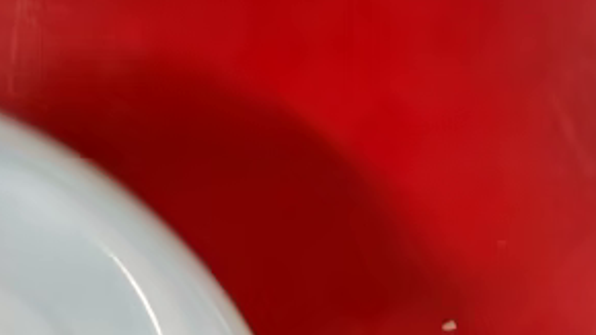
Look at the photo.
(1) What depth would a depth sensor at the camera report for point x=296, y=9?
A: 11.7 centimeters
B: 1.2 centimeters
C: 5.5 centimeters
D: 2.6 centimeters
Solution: A: 11.7 centimeters
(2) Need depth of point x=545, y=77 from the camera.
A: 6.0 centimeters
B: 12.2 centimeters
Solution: B: 12.2 centimeters
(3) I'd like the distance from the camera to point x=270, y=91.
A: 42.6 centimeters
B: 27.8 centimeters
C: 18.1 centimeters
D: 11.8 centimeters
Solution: D: 11.8 centimeters
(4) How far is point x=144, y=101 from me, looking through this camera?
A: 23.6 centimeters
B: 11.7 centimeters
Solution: B: 11.7 centimeters
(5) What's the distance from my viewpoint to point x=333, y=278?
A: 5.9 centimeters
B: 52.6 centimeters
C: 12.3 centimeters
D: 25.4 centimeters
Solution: C: 12.3 centimeters
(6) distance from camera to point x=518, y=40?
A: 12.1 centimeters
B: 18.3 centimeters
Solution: A: 12.1 centimeters
